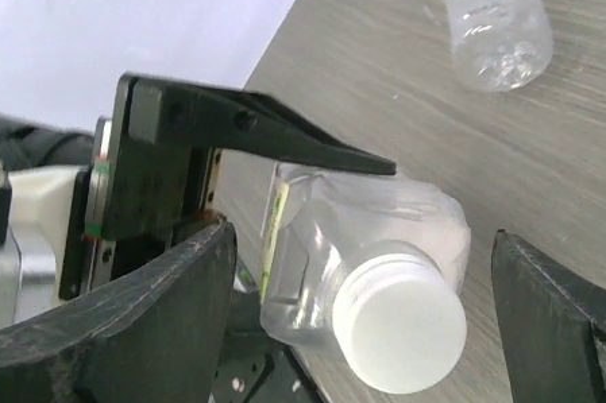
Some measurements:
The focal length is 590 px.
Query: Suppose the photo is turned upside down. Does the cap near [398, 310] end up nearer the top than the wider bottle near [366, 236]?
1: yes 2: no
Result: 1
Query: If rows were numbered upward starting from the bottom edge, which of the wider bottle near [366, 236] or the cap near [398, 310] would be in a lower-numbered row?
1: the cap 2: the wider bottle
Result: 1
